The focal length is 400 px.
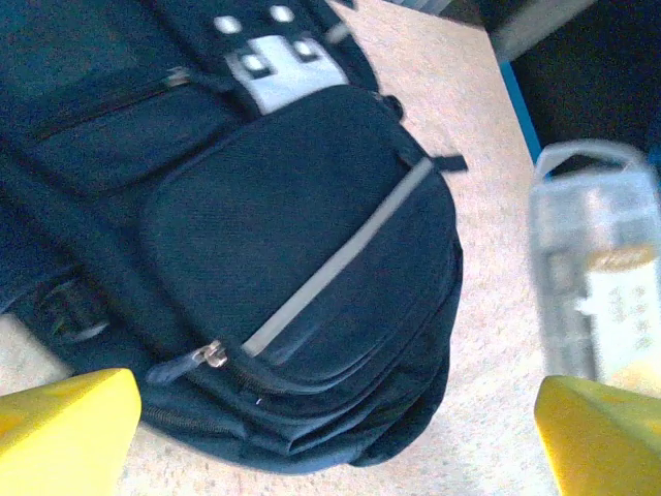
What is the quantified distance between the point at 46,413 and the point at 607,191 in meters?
0.174

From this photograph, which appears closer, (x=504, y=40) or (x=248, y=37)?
(x=248, y=37)

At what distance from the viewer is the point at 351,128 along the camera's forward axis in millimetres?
318

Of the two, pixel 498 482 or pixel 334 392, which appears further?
pixel 498 482

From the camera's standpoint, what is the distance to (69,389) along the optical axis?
3.11 inches

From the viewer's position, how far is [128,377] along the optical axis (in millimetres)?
91

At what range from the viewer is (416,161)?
0.337 metres

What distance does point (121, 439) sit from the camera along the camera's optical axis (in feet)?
0.286

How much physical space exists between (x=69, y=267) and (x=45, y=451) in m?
0.176

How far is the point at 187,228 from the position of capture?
0.730 feet

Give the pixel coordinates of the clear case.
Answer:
(594,258)

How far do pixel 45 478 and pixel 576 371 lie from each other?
6.56 inches

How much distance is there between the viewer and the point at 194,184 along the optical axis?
0.234 metres

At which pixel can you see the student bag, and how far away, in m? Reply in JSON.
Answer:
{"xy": [279, 248], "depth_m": 0.250}

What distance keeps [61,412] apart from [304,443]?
0.676 feet

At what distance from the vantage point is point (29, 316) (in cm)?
20.5

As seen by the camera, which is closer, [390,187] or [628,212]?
[628,212]

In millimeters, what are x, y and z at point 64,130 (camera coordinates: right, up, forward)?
(-147, 65, 220)

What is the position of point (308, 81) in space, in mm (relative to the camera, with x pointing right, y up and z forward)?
(-18, 132, 318)
